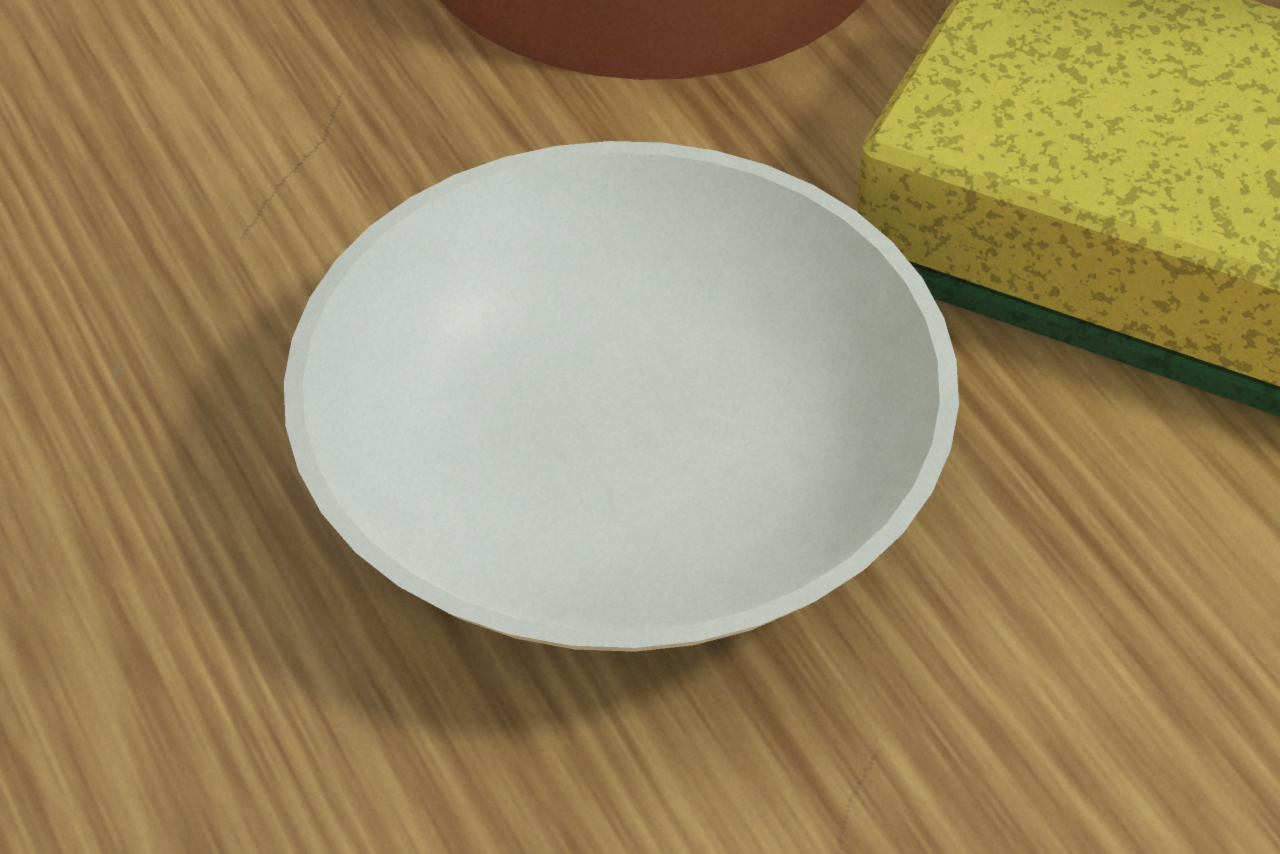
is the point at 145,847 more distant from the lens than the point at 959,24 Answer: no
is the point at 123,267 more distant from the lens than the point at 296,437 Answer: yes
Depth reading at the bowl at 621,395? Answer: approx. 0.399 m
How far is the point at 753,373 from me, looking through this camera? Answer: approx. 0.402 m
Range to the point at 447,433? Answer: approx. 0.393 m
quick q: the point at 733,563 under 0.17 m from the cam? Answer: no
